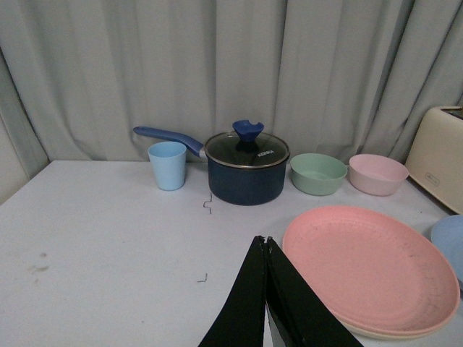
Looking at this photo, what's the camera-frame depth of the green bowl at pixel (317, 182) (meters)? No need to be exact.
0.57 m

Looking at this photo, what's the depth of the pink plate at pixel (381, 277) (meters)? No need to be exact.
0.40 m

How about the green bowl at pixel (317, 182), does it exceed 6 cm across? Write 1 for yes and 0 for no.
1

